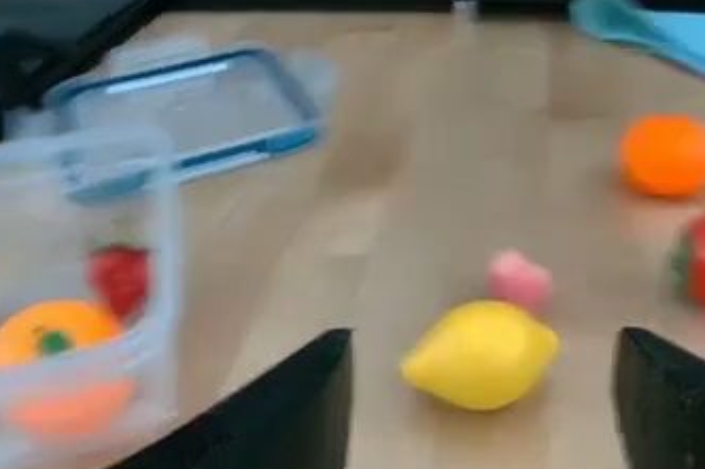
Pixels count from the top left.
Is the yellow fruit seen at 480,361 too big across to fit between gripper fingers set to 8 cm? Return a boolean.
False
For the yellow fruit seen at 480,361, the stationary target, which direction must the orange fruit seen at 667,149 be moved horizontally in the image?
Left.
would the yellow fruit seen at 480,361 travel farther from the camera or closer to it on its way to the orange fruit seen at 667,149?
Farther.
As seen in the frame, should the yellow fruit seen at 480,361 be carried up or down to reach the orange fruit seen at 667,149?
Up.
